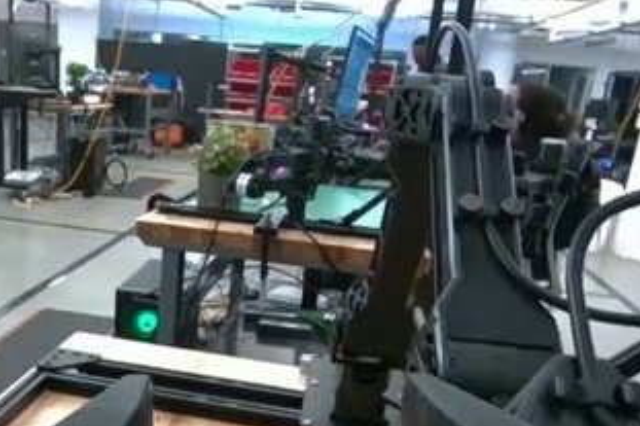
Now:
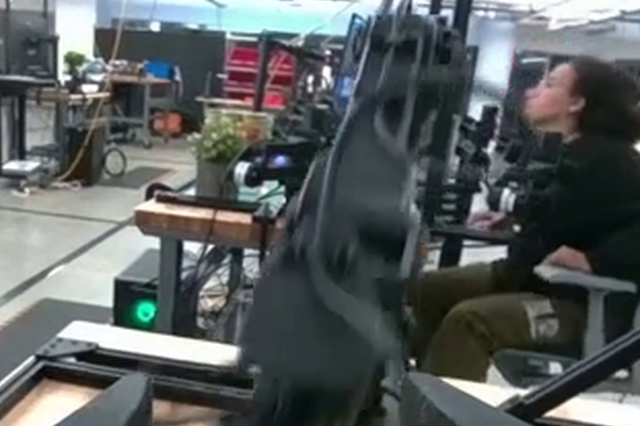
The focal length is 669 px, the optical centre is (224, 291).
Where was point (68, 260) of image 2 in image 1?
[70, 270]
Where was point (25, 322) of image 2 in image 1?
[27, 332]
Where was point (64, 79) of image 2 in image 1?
[66, 90]
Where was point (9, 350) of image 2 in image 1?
[10, 362]
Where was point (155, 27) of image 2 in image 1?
[157, 39]
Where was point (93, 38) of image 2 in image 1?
[95, 49]
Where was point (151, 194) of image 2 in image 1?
[153, 205]
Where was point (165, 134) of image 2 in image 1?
[167, 145]
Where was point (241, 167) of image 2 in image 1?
[243, 178]
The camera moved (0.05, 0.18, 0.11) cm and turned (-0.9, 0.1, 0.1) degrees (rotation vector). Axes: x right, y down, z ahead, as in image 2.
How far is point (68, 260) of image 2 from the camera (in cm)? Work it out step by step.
In image 1: (70, 270)
Lens distortion: small
Corrected for the turn = (70, 270) rotated by (0.9, -0.1, -0.1) degrees = (69, 260)
Parallax in x = 69 − 68 = 1 px, too small to triangulate
Depth ≈ 391.8 cm
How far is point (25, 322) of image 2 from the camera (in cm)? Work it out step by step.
In image 1: (27, 332)
Lens distortion: small
Corrected for the turn = (27, 332) rotated by (0.9, -0.1, -0.1) degrees = (26, 322)
Parallax in x = 26 − 25 = 1 px, too small to triangulate
Depth ≈ 304.4 cm
